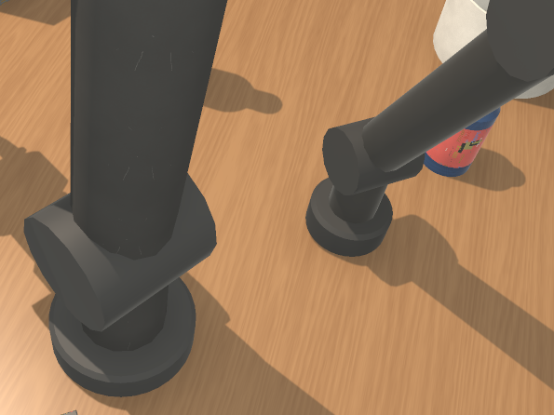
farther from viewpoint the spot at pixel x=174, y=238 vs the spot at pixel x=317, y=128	The spot at pixel x=317, y=128.
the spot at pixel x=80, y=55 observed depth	34.2 cm.
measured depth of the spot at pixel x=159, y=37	31.4 cm.
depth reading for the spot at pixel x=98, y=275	46.1 cm.
